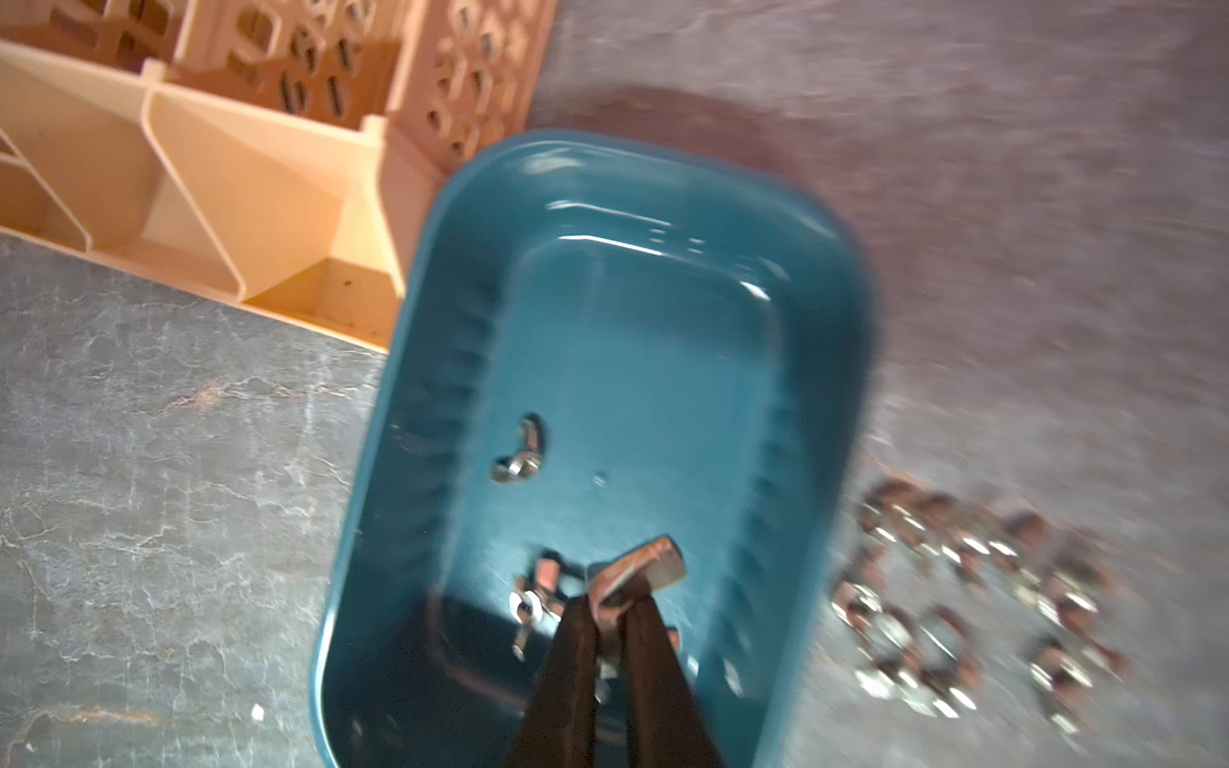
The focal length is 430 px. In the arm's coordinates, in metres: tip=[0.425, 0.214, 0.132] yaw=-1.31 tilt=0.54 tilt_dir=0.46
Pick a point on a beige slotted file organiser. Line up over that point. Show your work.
Beige slotted file organiser: at (219, 137)
Spot straight below the gripper: (609, 623)
Offset right in the picture: about -0.155 m
Offset up in the picture: about 0.140 m
Picture right, in the arm's axes = (cos(yaw), sin(yaw)) = (cos(-1.31), sin(-1.31)) = (0.258, -0.966)
Picture up, in the arm's axes = (-sin(yaw), cos(yaw)) = (0.966, 0.258)
Move = offset right * picture right + offset up * picture up = -0.155 * (0.258, -0.966) + 0.140 * (0.966, 0.258) = (0.095, 0.186) m
Goal = tip + move = (0.425, 0.214) + (0.095, 0.186) = (0.520, 0.400) m
Length of the move = sqrt(0.095^2 + 0.186^2) = 0.209 m
Lined up before the move (within 0.02 m)? 0.209 >= 0.02, so no
